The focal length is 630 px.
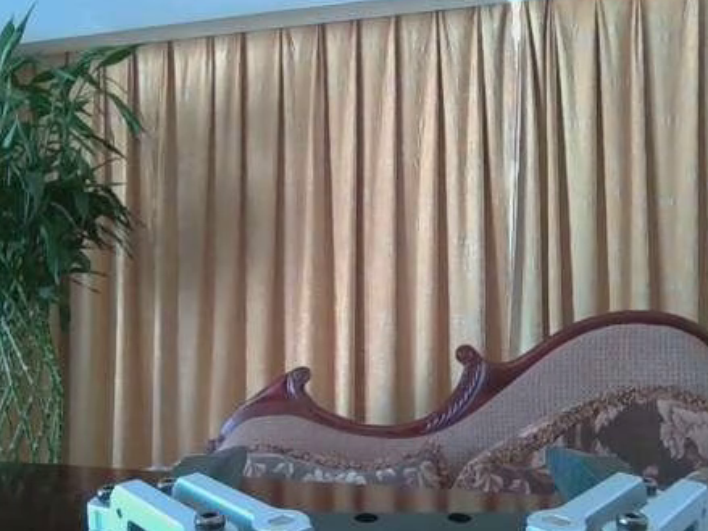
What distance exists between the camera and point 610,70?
8.309 ft

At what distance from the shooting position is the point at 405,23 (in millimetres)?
2731

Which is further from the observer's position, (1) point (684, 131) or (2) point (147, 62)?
(2) point (147, 62)

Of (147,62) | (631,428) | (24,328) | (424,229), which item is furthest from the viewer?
(147,62)

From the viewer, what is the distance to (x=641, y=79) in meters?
2.50

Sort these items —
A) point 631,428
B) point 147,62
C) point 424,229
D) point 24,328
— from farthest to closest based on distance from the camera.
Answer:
point 147,62, point 424,229, point 24,328, point 631,428

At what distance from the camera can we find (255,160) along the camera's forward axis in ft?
9.31

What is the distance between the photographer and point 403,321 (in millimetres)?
2601

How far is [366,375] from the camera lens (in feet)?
8.60

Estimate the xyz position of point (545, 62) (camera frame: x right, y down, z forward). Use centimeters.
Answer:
(77.5, -81.7, 258.7)

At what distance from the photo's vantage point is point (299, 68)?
283.5cm

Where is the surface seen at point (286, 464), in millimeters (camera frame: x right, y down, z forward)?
(-199, 586, 1828)

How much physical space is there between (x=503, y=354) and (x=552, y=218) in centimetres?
57.2

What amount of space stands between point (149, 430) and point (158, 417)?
0.309ft

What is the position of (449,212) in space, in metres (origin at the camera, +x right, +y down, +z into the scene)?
(0.390, -0.215, 2.599)

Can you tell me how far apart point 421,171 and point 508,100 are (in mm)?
444

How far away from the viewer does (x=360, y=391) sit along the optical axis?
2.62 meters

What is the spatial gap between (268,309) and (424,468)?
1.22 m

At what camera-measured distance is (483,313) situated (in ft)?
8.18

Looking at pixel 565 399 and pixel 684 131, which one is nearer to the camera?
pixel 565 399

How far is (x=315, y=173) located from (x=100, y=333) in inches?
49.03

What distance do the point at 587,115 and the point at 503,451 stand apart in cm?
147.5
